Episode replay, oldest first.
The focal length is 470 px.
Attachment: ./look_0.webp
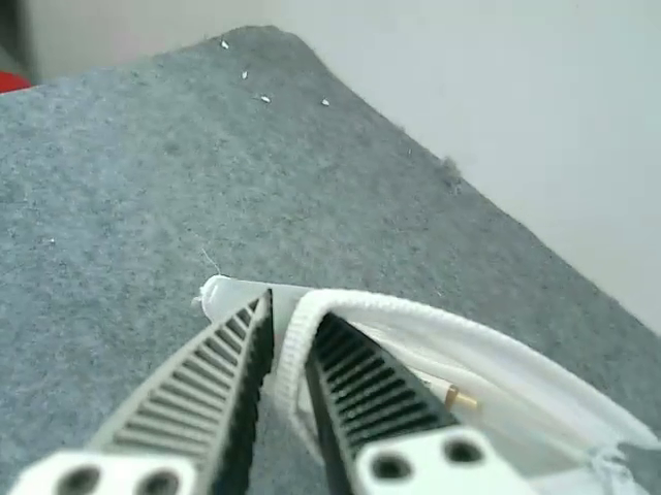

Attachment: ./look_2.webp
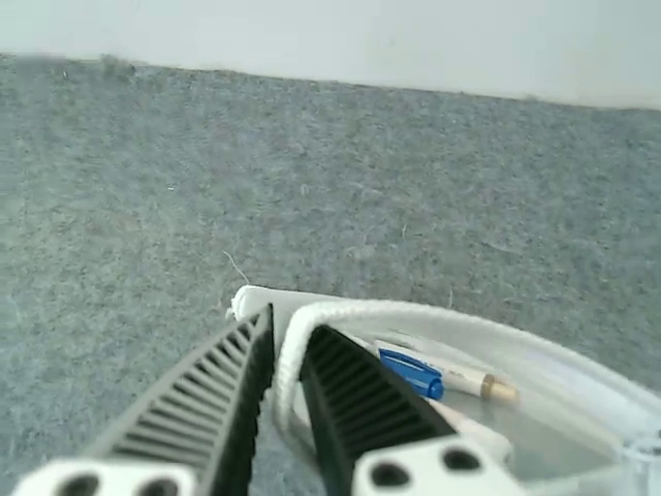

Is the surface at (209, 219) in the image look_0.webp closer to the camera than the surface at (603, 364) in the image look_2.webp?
Nope
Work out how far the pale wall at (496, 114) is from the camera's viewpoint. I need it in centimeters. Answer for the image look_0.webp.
42.3 centimetres
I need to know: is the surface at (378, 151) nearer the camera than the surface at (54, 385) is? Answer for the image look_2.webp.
Nope
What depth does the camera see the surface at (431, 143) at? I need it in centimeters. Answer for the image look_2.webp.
36.8 centimetres
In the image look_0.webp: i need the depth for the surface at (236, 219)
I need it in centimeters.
35.1 centimetres
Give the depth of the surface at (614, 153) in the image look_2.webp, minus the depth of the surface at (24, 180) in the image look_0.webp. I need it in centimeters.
4.9 centimetres
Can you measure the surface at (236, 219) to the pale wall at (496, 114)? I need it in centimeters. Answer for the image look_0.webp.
25.3 centimetres
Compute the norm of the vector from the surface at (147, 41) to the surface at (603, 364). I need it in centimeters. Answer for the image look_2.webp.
42.5 centimetres
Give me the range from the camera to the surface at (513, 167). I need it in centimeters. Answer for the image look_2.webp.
35.9 centimetres
